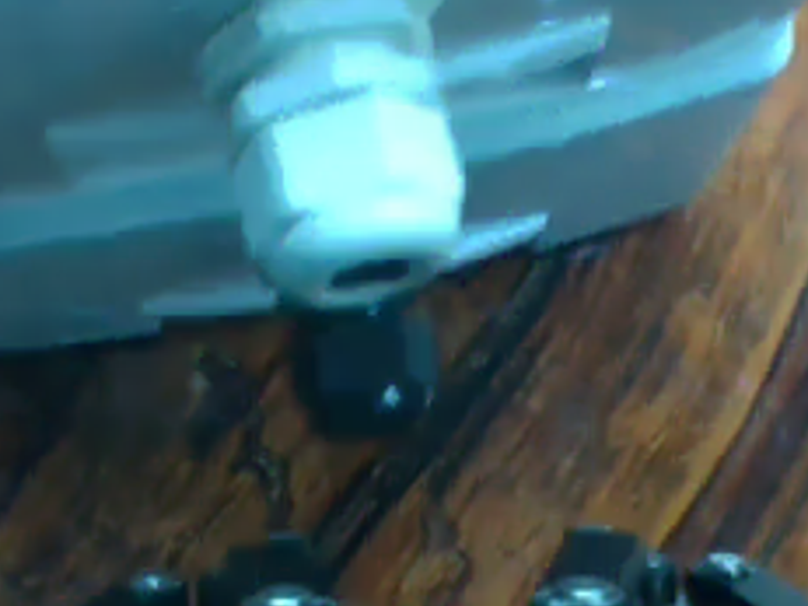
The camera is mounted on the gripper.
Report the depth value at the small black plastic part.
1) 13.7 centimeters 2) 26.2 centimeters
2
